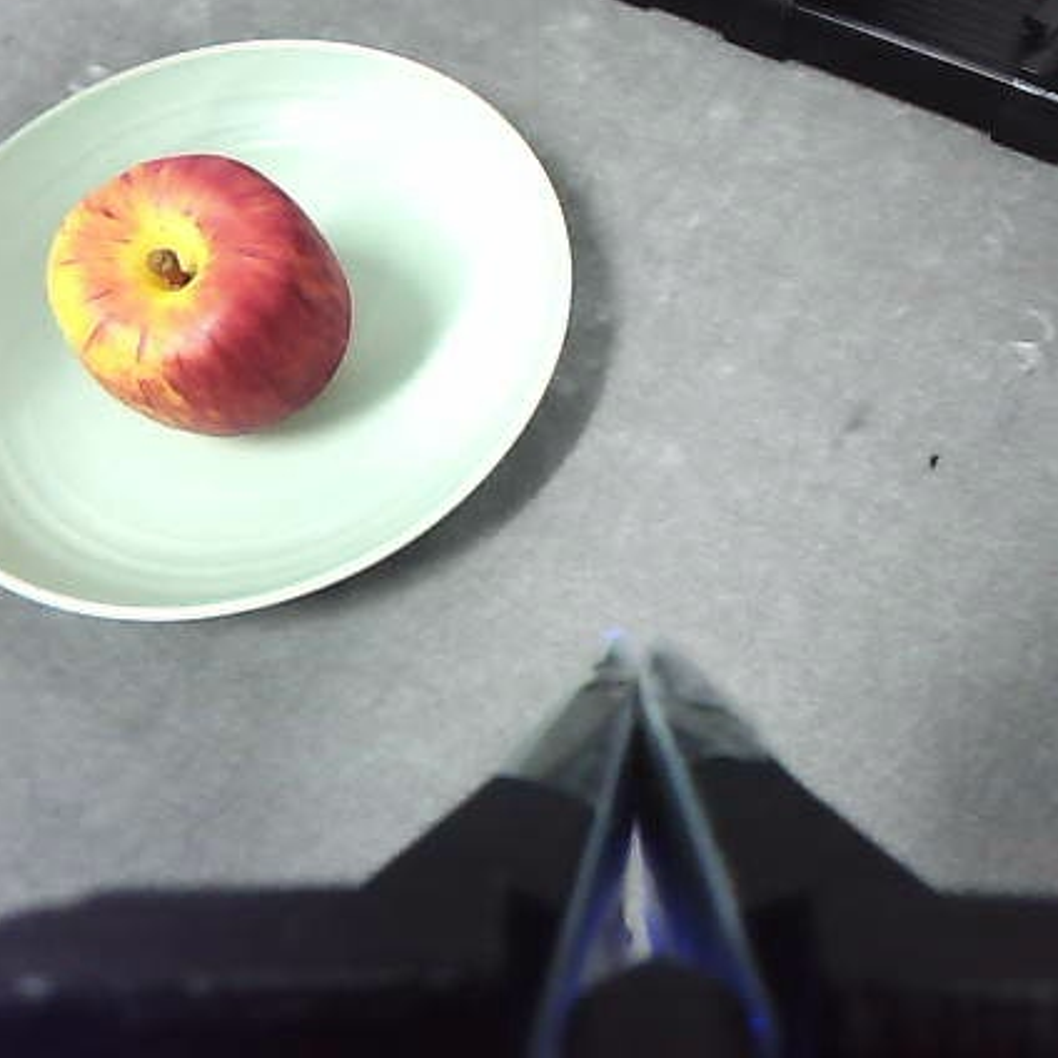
### For a 88 mm opening, is the apple located at x=200, y=295 narrow enough?
A. No
B. Yes
B.

### how far between the plate located at x=101, y=510 and the apple located at x=200, y=295
A. 132 mm
B. 49 mm
C. 217 mm
D. 81 mm
D.

